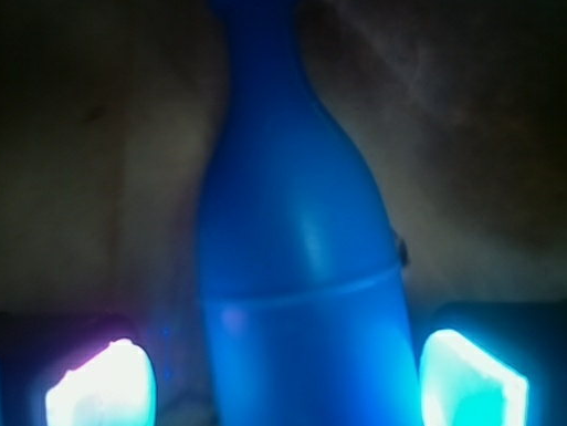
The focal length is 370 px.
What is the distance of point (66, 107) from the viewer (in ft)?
0.34

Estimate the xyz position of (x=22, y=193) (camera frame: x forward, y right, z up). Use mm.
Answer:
(104, -79, 6)

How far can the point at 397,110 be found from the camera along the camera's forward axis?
112 millimetres

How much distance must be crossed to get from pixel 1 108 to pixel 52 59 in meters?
0.02

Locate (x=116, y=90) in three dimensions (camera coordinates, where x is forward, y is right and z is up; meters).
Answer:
(0.107, -0.051, 0.037)

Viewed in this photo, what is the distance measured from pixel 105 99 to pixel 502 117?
0.12 metres

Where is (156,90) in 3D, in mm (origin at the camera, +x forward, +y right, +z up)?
(109, -39, 37)

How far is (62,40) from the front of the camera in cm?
10.4

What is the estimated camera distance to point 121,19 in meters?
0.10

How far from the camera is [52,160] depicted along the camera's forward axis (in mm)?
105

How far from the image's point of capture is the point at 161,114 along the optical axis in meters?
0.11

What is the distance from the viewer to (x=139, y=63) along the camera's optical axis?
0.11 meters

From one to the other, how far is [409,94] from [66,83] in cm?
10.5

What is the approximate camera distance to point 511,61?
109 mm

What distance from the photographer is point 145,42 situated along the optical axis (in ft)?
0.35
